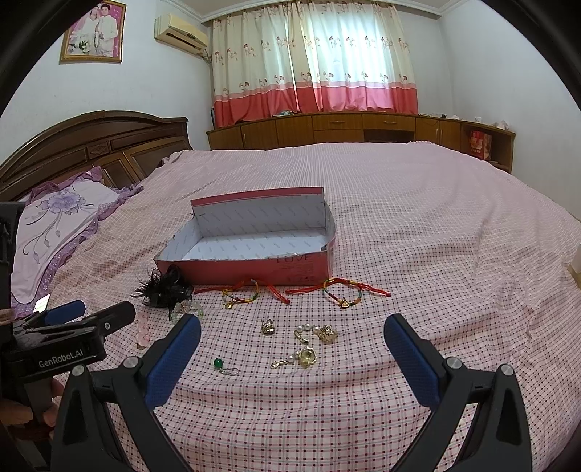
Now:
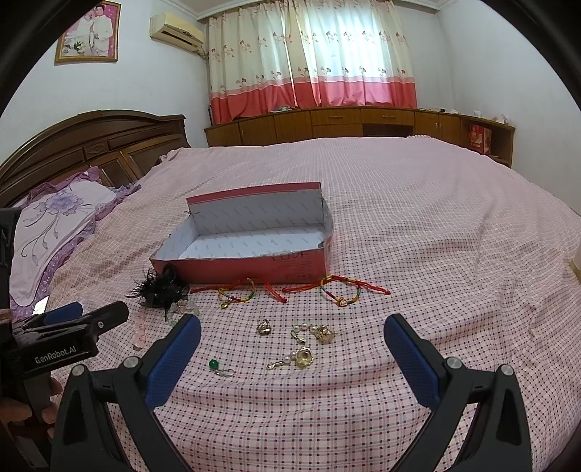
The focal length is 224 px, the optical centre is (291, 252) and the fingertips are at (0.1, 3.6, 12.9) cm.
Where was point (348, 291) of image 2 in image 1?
[350, 293]
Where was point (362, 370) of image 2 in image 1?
[365, 368]
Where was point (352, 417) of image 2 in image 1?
[355, 414]
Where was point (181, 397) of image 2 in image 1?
[186, 395]
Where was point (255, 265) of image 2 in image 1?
[259, 267]
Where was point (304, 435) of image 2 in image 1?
[308, 431]
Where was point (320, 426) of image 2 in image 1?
[324, 422]
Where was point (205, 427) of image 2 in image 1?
[210, 425]
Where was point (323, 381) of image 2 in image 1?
[327, 378]
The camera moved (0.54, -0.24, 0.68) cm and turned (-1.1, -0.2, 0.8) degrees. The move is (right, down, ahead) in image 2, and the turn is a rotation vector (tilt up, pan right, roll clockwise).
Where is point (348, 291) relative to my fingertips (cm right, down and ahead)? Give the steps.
In image 1: (350, 293)
Lens distortion: small
Without the rotation = (350, 293) rotated by (1.1, 0.2, -0.8) degrees = (351, 288)
Shift in x = 351 - 348 = 3 px, too small to triangulate
Depth by eye ~ 26.0 cm
Right of the camera ~ 6.9 cm
Down from the camera ~ 4.8 cm
From the fingertips = (right, down, depth) - fingertips = (6.9, 4.8, 26.0) - (0.1, 3.6, 12.9) = (6.8, 1.2, 13.1) cm
Between the fingers? no
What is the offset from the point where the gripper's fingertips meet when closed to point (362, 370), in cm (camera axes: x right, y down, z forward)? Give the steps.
In image 1: (365, 368)
Lens distortion: too large to triangulate
Depth by eye ~ 15.8 cm
Right of the camera ~ 5.8 cm
Down from the camera ~ 9.7 cm
From the fingertips = (right, down, depth) - fingertips = (5.8, 9.7, 15.8) - (0.1, 3.6, 12.9) = (5.7, 6.1, 2.9) cm
Between the fingers? no
